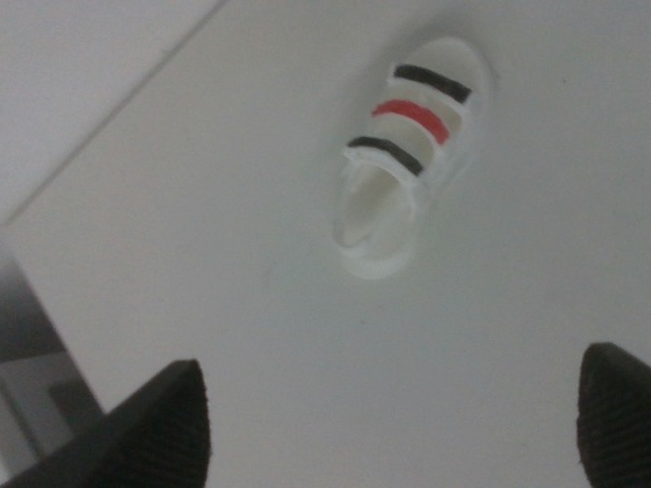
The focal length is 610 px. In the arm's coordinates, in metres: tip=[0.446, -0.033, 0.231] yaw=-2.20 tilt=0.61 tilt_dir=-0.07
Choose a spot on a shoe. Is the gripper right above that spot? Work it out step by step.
Shoe: at (402, 166)
Spot straight below the gripper: (535, 344)
Offset right in the image: about -0.047 m
Offset up in the image: about 0.085 m
Image right, in the arm's axes = (cos(yaw), sin(yaw)) = (cos(-2.20), sin(-2.20)) = (-0.589, -0.808)
Image up, in the arm's axes = (-sin(yaw), cos(yaw)) = (0.808, -0.589)
Move = offset right * image right + offset up * image up = -0.047 * (-0.589, -0.808) + 0.085 * (0.808, -0.589) = (0.096, -0.012) m
Target = tip + move = (0.446, -0.033) + (0.096, -0.012) = (0.542, -0.045) m
Distance to move = sqrt(0.096^2 + (-0.012)^2) = 0.097 m
Lined up (within 0.02 m)? 0.097 >= 0.02, so no
